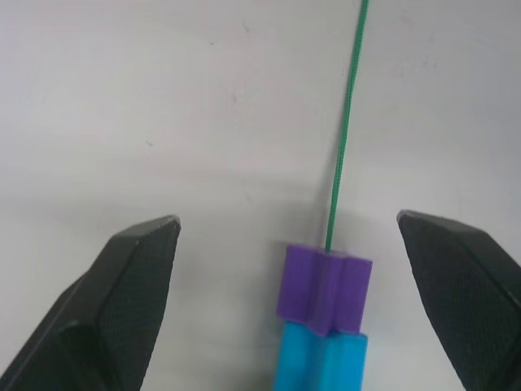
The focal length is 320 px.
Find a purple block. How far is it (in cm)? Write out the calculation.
Position in the image: (324, 285)
Edge pixels: (282, 285), (365, 300)
Size in the image = sqrt((365 - 282)**2 + (300 - 285)**2) = 84 px
True size ~ 3.0 cm
Distance = focal length * true size / size in the image = 320 * 3.0 / 84 = 11.4 cm
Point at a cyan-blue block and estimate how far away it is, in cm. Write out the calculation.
Position in the image: (315, 362)
Edge pixels: (280, 355), (363, 370)
Size in the image = sqrt((363 - 280)**2 + (370 - 355)**2) = 84 px
True size ~ 3.0 cm
Distance = focal length * true size / size in the image = 320 * 3.0 / 84 = 11.4 cm
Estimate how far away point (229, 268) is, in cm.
13.4
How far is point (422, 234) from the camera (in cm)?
8.7
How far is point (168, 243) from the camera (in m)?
0.09
